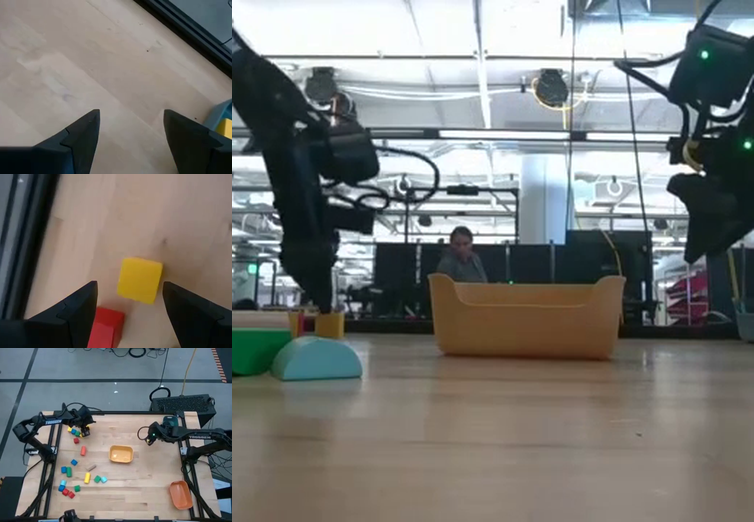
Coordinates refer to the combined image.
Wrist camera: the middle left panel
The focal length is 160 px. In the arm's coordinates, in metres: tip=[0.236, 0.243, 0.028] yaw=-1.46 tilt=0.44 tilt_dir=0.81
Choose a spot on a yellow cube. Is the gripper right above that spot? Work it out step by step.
Yellow cube: pixel (140, 280)
Where the gripper would land: (133, 289)
Error right in the image: about 0.006 m
Error up in the image: about 0.006 m
Image right, in the arm's axes = (cos(yaw), sin(yaw)) = (cos(-1.46), sin(-1.46)) = (0.111, -0.994)
Image up, in the arm's axes = (-sin(yaw), cos(yaw)) = (0.994, 0.111)
Move = error right * image right + error up * image up = 0.006 * (0.111, -0.994) + 0.006 * (0.994, 0.111) = (0.007, -0.005) m
New position = tip + move = (0.236, 0.243) + (0.007, -0.005) = (0.243, 0.238) m
Distance to move = sqrt(0.007^2 + (-0.005)^2) = 0.009 m
Lined up (within 0.02 m)? 0.009 < 0.02, so yes
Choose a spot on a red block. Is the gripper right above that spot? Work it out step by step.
Red block: pixel (105, 328)
Where the gripper would land: (133, 289)
Error right in the image: about -0.024 m
Error up in the image: about -0.034 m
Image right, in the arm's axes = (cos(yaw), sin(yaw)) = (cos(-1.46), sin(-1.46)) = (0.111, -0.994)
Image up, in the arm's axes = (-sin(yaw), cos(yaw)) = (0.994, 0.111)
Move = error right * image right + error up * image up = -0.024 * (0.111, -0.994) + (-0.034) * (0.994, 0.111) = (-0.036, 0.020) m
New position = tip + move = (0.236, 0.243) + (-0.036, 0.020) = (0.200, 0.263) m
Distance to move = sqrt((-0.036)^2 + 0.020^2) = 0.041 m
Lined up (within 0.02 m)? 0.041 >= 0.02, so no
